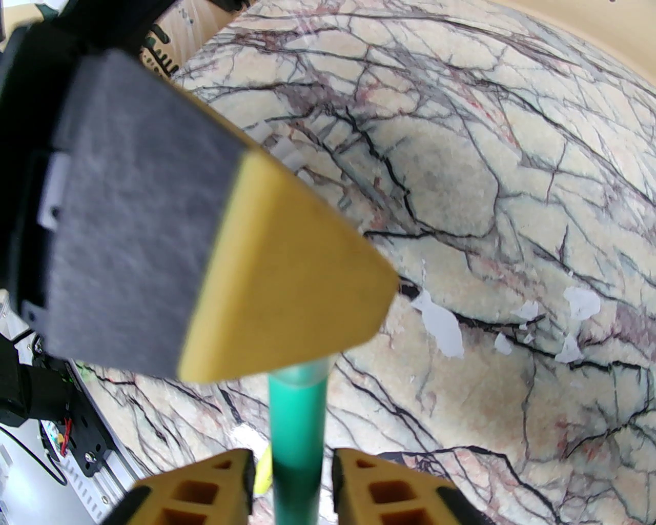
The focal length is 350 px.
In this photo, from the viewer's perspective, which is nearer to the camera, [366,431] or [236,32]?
[366,431]

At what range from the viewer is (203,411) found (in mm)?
251

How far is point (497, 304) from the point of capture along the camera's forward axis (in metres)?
0.202

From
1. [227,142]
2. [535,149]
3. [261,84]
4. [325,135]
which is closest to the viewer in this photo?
[227,142]

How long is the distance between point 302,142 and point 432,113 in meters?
0.126

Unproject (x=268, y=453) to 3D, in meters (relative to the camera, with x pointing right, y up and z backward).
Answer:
(-0.019, -0.129, -0.211)

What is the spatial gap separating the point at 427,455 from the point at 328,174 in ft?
0.756

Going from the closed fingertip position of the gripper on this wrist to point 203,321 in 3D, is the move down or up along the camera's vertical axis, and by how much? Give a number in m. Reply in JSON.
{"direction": "up", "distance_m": 0.041}

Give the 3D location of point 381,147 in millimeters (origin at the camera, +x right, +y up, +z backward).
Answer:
(74, 100, -276)

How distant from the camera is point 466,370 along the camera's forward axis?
196mm

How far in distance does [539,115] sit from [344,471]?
0.327 metres

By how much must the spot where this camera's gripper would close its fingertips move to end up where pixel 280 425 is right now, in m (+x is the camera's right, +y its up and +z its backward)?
(-0.006, 0.012, 0.016)

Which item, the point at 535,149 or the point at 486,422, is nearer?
the point at 486,422

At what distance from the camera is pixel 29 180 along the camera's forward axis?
54 mm

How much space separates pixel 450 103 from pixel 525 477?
0.313 metres

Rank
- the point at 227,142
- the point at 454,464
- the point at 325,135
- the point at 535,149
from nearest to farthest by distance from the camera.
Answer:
the point at 227,142 → the point at 454,464 → the point at 535,149 → the point at 325,135

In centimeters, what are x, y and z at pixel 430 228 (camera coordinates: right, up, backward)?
(9.9, 2.7, -23.8)

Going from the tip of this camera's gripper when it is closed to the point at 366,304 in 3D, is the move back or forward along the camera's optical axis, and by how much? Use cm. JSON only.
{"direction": "back", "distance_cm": 2.9}

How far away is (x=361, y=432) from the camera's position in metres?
0.207

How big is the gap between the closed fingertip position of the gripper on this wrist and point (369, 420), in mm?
138

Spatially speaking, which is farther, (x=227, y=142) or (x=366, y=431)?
(x=366, y=431)

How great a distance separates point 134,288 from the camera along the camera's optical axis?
4.7 cm

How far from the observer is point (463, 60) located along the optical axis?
0.279 metres

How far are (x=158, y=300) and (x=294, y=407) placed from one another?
4.2 centimetres

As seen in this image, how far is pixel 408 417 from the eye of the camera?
7.87 inches

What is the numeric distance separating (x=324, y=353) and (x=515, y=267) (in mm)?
209

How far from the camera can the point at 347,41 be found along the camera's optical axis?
1.130 ft
